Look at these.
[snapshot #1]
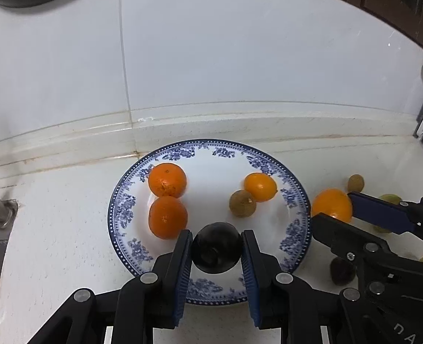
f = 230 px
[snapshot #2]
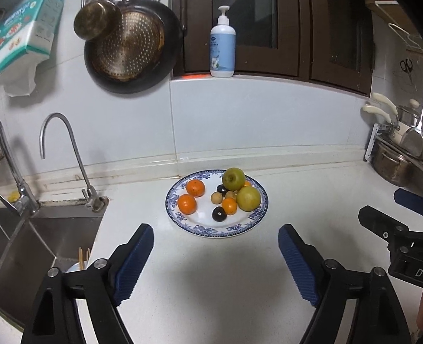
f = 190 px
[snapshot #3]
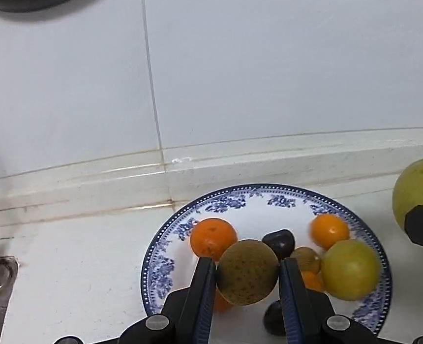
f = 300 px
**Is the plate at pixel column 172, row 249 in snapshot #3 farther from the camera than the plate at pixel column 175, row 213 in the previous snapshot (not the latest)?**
No.

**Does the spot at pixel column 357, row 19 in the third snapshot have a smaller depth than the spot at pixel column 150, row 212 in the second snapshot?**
Yes.

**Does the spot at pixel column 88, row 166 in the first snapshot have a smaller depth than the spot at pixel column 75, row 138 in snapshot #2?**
Yes.

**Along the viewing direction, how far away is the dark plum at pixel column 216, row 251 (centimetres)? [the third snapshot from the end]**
10

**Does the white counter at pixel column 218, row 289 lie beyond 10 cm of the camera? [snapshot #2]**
Yes.

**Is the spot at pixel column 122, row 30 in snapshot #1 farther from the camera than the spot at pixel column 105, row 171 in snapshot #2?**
No.

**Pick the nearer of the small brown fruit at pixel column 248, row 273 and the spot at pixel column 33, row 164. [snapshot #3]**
small brown fruit at pixel column 248, row 273

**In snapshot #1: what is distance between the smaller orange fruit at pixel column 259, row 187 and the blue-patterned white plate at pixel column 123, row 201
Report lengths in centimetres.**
15

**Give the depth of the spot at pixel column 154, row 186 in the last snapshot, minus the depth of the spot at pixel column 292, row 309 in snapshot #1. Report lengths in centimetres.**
26

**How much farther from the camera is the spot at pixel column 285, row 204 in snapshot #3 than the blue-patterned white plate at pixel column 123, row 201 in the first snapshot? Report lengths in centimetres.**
8

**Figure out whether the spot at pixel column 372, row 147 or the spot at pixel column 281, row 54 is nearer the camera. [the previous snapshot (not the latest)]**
spot at pixel column 281, row 54

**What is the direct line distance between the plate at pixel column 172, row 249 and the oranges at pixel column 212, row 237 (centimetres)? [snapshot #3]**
5

